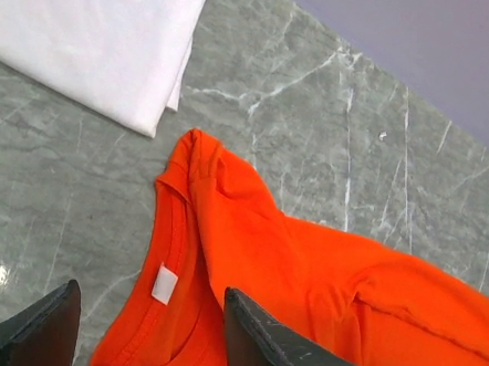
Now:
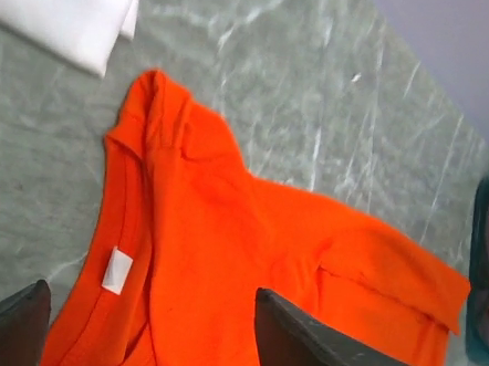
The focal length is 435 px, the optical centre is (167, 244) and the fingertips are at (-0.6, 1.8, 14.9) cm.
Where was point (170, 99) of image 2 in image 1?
[205, 145]
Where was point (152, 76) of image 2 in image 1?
[191, 133]
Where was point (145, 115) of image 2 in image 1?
[187, 164]
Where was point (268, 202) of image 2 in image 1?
[299, 236]
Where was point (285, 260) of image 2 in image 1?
[320, 287]
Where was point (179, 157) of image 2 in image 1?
[216, 187]
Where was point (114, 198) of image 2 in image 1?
[162, 227]
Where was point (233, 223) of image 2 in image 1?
[268, 251]
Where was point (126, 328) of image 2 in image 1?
[171, 334]
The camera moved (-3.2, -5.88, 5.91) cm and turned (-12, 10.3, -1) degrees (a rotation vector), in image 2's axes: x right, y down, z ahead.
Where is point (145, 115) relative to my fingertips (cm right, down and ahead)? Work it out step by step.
In image 1: (187, 164)
Lens distortion: small
With the camera's turn undone = (187, 164) rotated by (12, -10.3, 1) degrees = (109, 63)
Shift in y = 63 − 115 = -52 px
Pixels from centre = 63 − 244 = -181 px
Depth = (focal length × move down − pixels from centre × move ahead) ÷ shift = (435 × (-5.88) − (-181) × 5.91) ÷ (-52) = (-2557.8 − (-1069.71)) ÷ (-52) = -1488.09 ÷ (-52) = 28.6 cm
Right of the camera = (x − centre x) × depth ÷ focal length = (145 − 167) × 28.6 ÷ 435 = -1.4 cm
Down from the camera = (y − centre y) × depth ÷ focal length = (115 − 244) × 28.6 ÷ 435 = -8.5 cm
Offset = (right, down, depth) − fingertips = (-1.4, -8.5, 28.6) − (-0.6, 1.8, 14.9) = (-0.8, -10.3, 13.7) cm
Between the fingers? no
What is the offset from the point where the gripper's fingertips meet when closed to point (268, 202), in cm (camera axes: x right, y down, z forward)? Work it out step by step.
In image 1: (299, 236)
Lens distortion: small
With the camera's turn undone = (299, 236) rotated by (12, -10.3, 1) degrees = (220, 147)
Shift in y = 147 − 202 = -55 px
Pixels from centre = 147 − 244 = -97 px
Depth = (focal length × move down − pixels from centre × move ahead) ÷ shift = (435 × (-5.88) − (-97) × 5.91) ÷ (-55) = (-2557.8 − (-573.27)) ÷ (-55) = -1984.53 ÷ (-55) = 36.1 cm
Right of the camera = (x − centre x) × depth ÷ focal length = (268 − 167) × 36.1 ÷ 435 = 8.4 cm
Down from the camera = (y − centre y) × depth ÷ focal length = (202 − 244) × 36.1 ÷ 435 = -3.5 cm
Offset = (right, down, depth) − fingertips = (8.4, -3.5, 36.1) − (-0.6, 1.8, 14.9) = (9.0, -5.3, 21.2) cm
Between the fingers? no
